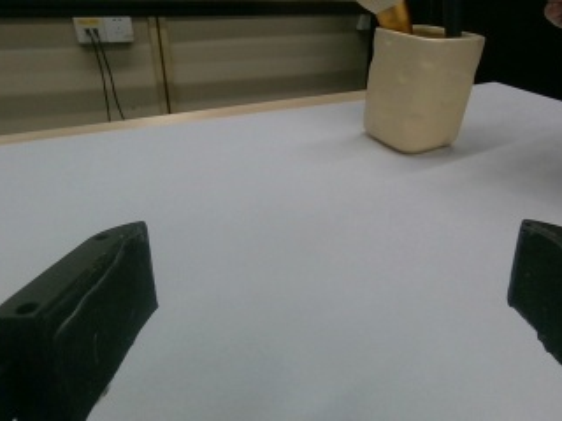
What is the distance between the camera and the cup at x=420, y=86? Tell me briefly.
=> The depth is 0.336 meters.
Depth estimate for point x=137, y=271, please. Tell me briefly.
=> Around 0.080 meters.
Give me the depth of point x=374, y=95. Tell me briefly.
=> The depth is 0.381 meters.
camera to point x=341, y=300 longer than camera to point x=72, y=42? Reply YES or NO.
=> NO
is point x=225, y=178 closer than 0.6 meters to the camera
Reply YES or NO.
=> YES
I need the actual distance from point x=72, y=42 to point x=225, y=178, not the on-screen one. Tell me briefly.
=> Best guess: 1.223 meters.
